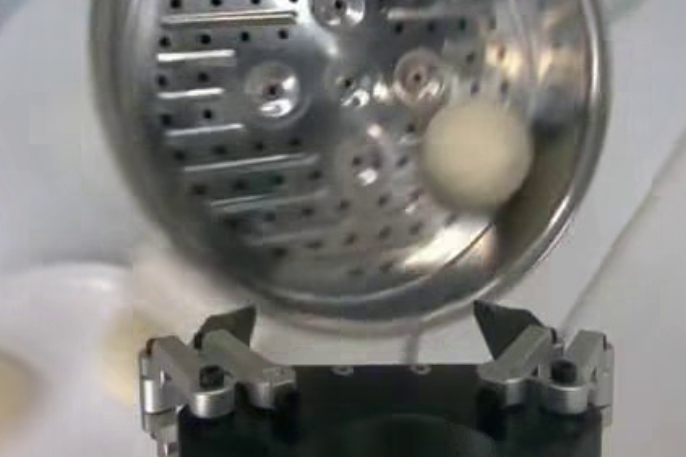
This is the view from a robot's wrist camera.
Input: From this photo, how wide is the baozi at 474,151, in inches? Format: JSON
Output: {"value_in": 2.9}
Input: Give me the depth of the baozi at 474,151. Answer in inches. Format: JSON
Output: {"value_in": 13.6}
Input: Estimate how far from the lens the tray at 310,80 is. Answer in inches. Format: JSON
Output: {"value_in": 13.9}
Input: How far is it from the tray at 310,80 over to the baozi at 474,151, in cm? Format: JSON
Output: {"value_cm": 11.7}
